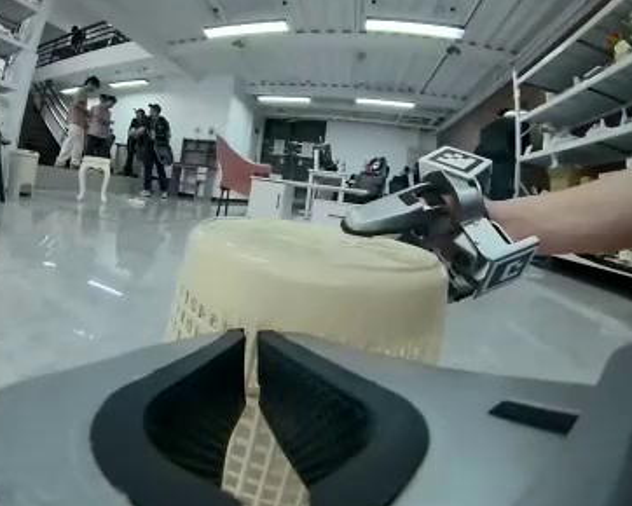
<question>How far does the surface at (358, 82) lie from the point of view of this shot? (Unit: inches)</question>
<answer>approx. 187.5 inches</answer>
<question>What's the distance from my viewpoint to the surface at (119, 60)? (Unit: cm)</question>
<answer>approx. 321.0 centimeters</answer>
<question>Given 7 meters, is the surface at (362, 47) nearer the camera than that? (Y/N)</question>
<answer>Y</answer>
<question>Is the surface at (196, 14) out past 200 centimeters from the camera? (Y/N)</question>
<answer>Y</answer>
